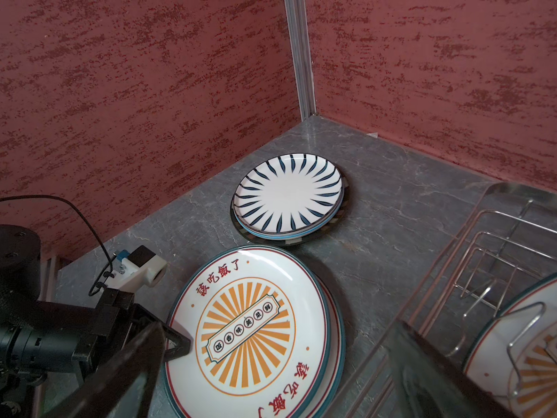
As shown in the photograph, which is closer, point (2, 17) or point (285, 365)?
point (285, 365)

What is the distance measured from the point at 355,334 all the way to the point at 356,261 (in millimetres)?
97

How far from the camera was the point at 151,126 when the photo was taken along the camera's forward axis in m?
0.502

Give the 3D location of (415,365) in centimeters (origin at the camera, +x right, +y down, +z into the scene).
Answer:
(4.3, 4.6, 7.6)

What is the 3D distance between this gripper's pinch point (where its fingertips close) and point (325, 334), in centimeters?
19.9

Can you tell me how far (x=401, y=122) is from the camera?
0.507 meters

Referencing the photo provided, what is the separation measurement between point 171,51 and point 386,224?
51.3 centimetres

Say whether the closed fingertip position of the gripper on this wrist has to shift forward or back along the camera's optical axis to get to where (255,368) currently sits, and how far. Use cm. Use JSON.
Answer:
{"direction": "forward", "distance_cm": 17.5}

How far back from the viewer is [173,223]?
0.499 m

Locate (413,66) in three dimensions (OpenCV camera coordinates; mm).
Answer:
(244, -244, 427)

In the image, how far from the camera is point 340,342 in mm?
262

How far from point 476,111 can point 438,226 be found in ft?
0.637

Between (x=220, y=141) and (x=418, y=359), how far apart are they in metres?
0.611

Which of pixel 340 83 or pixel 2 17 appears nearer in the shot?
pixel 2 17

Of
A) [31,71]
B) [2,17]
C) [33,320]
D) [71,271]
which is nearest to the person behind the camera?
[33,320]

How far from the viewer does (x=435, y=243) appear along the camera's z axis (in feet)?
1.128

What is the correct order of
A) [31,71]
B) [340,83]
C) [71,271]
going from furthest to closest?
[340,83] → [71,271] → [31,71]

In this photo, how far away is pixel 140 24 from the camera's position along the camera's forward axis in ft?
1.364

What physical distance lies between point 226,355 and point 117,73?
19.38 inches

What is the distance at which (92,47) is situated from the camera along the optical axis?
0.393 metres

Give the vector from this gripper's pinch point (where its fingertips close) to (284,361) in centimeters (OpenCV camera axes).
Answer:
(1.0, 11.3, 17.4)

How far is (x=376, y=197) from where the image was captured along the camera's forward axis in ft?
1.398

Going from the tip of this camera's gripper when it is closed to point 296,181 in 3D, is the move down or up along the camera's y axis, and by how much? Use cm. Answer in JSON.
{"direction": "up", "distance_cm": 9.9}

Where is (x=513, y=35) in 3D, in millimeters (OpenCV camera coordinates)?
(306, -212, 308)

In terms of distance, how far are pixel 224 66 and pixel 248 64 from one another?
0.063 m

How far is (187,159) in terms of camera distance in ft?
1.914

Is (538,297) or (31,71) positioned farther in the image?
(31,71)
